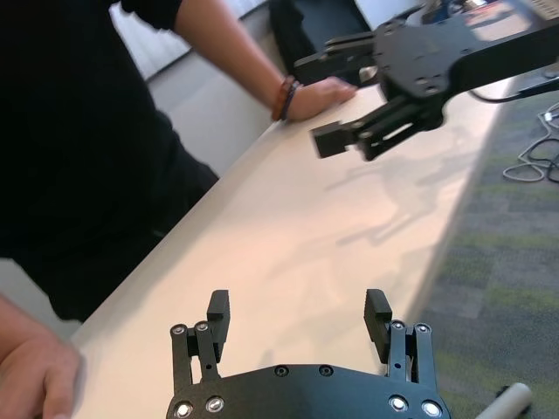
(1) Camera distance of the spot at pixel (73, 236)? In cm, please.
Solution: 49.0 centimeters.
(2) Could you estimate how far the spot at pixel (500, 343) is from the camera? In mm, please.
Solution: 887 millimeters.
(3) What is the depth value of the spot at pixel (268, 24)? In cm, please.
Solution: 162.0 centimeters.
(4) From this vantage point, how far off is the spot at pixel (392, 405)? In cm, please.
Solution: 9.7 centimeters.
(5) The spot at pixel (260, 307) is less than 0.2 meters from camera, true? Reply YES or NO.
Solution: NO.
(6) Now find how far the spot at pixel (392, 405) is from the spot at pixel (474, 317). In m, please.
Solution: 1.059 meters.
